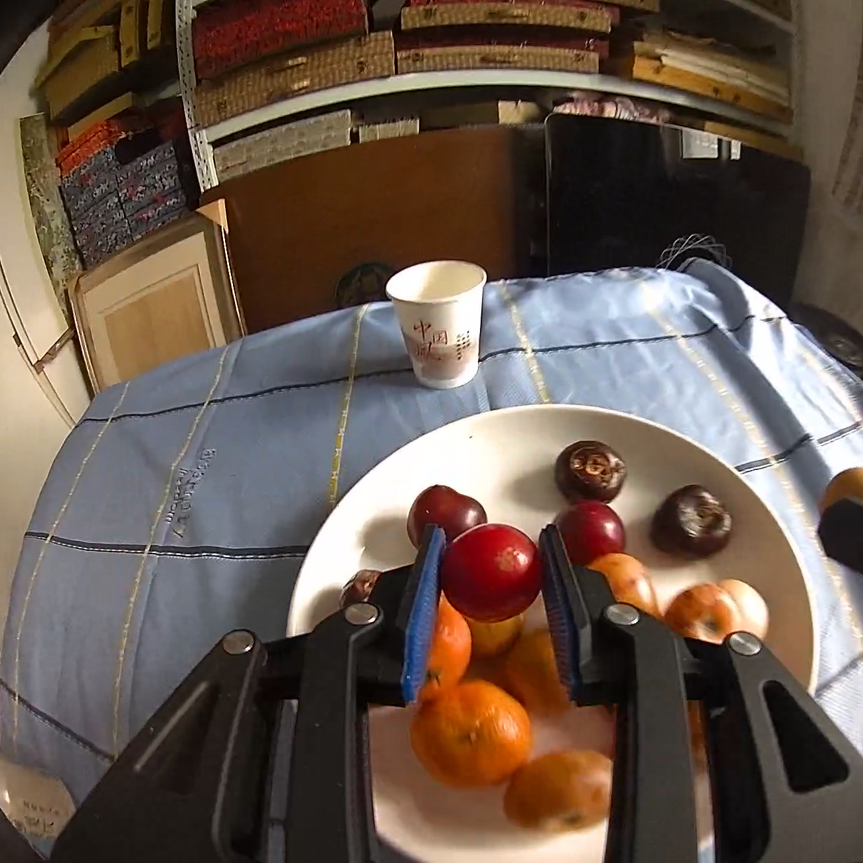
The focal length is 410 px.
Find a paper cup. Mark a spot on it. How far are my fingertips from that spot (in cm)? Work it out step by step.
Where the fingertips would meet: pixel (489, 544), depth: about 13.1 cm
Paper cup: pixel (438, 322), depth: about 27.4 cm
Forward = object depth - fingertip depth = 27.4 - 13.1 = 14.3 cm
Right of the fingertips: about -3.5 cm
Down from the fingertips: about -11.4 cm
Total distance = sqrt(forward^2 + right^2 + down^2) = sqrt(14.3^2 + (-3.5)^2 + (-11.4)^2) = 18.6 cm
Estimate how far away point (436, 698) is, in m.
0.13
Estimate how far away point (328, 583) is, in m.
0.18
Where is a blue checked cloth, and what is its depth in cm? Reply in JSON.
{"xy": [198, 465], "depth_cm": 27.1}
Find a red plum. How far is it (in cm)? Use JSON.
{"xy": [493, 573], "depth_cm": 10.2}
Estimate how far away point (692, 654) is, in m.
0.07
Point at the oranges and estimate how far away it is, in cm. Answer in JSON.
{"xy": [470, 731], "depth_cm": 11.7}
